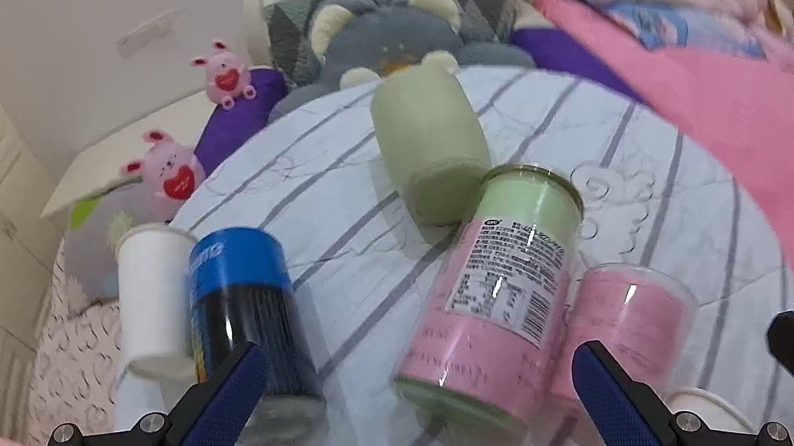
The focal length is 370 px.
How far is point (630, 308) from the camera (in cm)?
14.0
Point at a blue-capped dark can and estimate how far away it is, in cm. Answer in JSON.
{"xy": [240, 288], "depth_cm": 17.1}
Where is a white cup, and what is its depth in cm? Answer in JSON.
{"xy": [151, 253], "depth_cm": 18.8}
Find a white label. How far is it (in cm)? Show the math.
Pixel: (510, 274)
Endpoints: (467, 259), (556, 295)
Apparent size = sqrt((556 - 467)^2 + (295 - 259)^2) = 96 px
True size ≈ 4.3 cm
Distance from the camera = focal length * true size / apparent size = 370 * 4.3 / 96 = 16.6 cm
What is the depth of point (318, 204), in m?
0.282
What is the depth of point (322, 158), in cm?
31.7
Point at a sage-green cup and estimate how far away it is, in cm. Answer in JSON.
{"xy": [433, 147], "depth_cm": 22.1}
